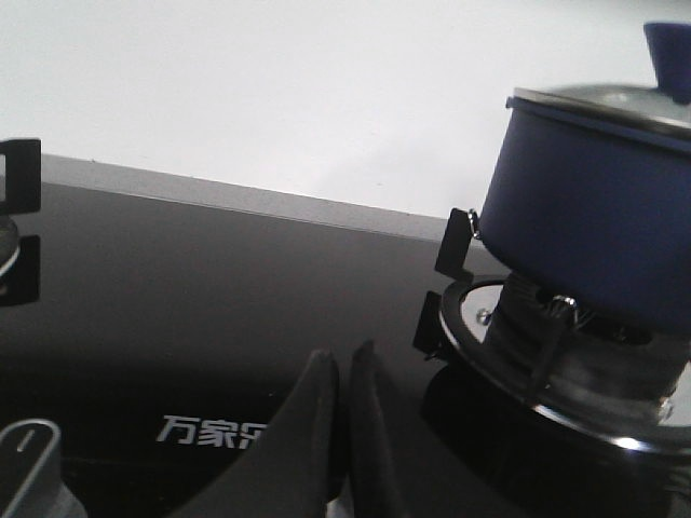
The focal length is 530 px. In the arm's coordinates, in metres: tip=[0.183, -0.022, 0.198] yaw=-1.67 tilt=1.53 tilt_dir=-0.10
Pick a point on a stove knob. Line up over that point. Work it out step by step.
Stove knob: at (32, 454)
Spot straight below the gripper: below the image
Offset right in the image ≈ -0.073 m
Offset up in the image ≈ 0.013 m
Image right, in the arm's axes = (cos(yaw), sin(yaw)) = (cos(-1.67), sin(-1.67)) = (-0.099, -0.995)
Image up, in the arm's axes = (-sin(yaw), cos(yaw)) = (0.995, -0.099)
Move = offset right · image right + offset up · image up = -0.073 · (-0.099, -0.995) + 0.013 · (0.995, -0.099) = (0.020, 0.071) m
Goal = tip + move = (0.183, -0.022) + (0.020, 0.071) = (0.203, 0.049) m
Distance to move = √(0.020² + 0.071²) = 0.074 m
Lined up before the move (within 0.02 m)? 0.074 ≥ 0.02, so no
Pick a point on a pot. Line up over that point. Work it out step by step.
Pot: at (588, 216)
Spot straight below the gripper: below the image
Offset right in the image ≈ 0.112 m
Offset up in the image ≈ 0.134 m
Image right, in the arm's axes = (cos(yaw), sin(yaw)) = (cos(-1.67), sin(-1.67)) = (-0.099, -0.995)
Image up, in the arm's axes = (-sin(yaw), cos(yaw)) = (0.995, -0.099)
Move = offset right · image right + offset up · image up = 0.112 · (-0.099, -0.995) + 0.134 · (0.995, -0.099) = (0.122, -0.125) m
Goal = tip + move = (0.183, -0.022) + (0.122, -0.125) = (0.305, -0.147) m
Distance to move = √(0.122² + (-0.125)²) = 0.175 m
Lined up before the move (within 0.02 m)? 0.175 ≥ 0.02, so no
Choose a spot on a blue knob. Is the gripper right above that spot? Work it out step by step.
Blue knob: at (669, 49)
Spot straight below the gripper: below the image
Offset right in the image ≈ 0.149 m
Offset up in the image ≈ 0.189 m
Image right, in the arm's axes = (cos(yaw), sin(yaw)) = (cos(-1.67), sin(-1.67)) = (-0.099, -0.995)
Image up, in the arm's axes = (-sin(yaw), cos(yaw)) = (0.995, -0.099)
Move = offset right · image right + offset up · image up = 0.149 · (-0.099, -0.995) + 0.189 · (0.995, -0.099) = (0.173, -0.167) m
Goal = tip + move = (0.183, -0.022) + (0.173, -0.167) = (0.356, -0.189) m
Distance to move = √(0.173² + (-0.167)²) = 0.240 m
Lined up (within 0.02 m)? 0.240 ≥ 0.02, so no
